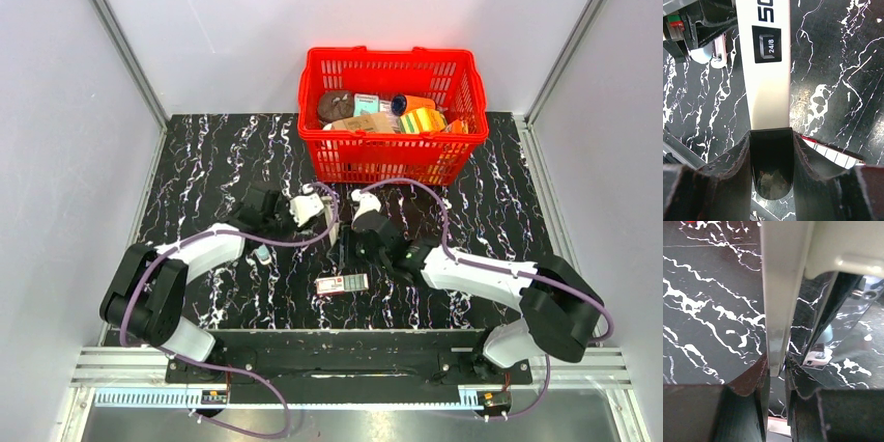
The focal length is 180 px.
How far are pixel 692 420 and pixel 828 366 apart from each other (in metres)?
0.168

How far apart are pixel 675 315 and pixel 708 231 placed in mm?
116

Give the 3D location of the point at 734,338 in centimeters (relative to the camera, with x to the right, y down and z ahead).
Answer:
(-4.6, 0.8, 21.6)

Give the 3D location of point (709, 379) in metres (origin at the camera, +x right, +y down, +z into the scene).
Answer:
(-0.083, 0.063, 0.236)

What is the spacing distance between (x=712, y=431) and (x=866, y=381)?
0.176 metres

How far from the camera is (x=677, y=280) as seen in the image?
9.34 inches

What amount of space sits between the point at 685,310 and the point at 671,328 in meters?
0.036

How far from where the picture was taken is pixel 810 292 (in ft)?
0.593

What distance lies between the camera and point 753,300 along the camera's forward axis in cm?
20.3

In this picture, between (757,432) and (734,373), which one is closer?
(757,432)

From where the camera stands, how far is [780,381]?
0.202 m

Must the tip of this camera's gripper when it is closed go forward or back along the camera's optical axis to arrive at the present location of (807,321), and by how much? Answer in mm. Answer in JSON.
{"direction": "forward", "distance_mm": 35}

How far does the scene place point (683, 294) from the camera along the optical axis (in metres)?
0.236

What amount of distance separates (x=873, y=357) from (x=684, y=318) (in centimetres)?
22.8

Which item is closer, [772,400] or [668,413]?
[668,413]

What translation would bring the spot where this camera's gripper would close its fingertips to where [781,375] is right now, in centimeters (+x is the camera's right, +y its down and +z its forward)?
(0.5, 2.8, 5.1)

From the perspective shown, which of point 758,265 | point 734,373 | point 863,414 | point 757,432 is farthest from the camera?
point 734,373

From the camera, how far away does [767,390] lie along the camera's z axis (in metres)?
0.099

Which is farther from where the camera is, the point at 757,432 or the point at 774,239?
the point at 757,432

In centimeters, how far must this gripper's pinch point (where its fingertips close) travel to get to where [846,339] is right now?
7.4

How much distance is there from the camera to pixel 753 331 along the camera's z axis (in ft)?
0.678

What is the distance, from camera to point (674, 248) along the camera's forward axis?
234mm

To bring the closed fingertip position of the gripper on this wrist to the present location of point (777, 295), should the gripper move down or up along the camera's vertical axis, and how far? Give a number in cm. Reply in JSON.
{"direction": "up", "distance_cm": 3.2}

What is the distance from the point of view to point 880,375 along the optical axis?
0.166m

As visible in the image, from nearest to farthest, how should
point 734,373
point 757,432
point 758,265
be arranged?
point 757,432 < point 758,265 < point 734,373

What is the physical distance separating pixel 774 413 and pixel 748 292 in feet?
0.469

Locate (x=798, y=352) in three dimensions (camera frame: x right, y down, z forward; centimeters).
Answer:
(2.7, 2.2, 19.1)
